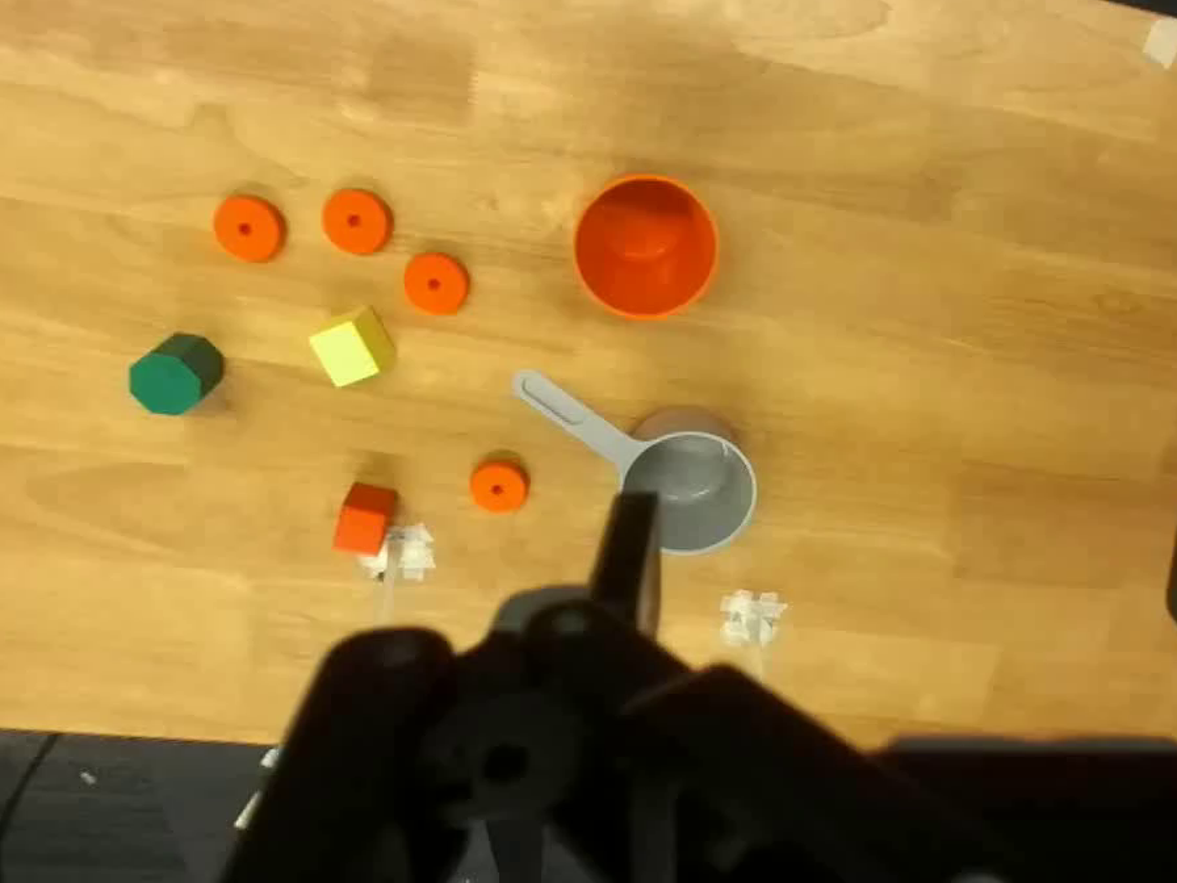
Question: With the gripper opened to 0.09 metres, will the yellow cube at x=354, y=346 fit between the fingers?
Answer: Yes

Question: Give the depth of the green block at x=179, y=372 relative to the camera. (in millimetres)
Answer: 544

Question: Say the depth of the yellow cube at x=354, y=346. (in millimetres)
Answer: 560

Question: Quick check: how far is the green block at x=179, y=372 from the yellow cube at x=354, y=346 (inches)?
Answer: 3.7

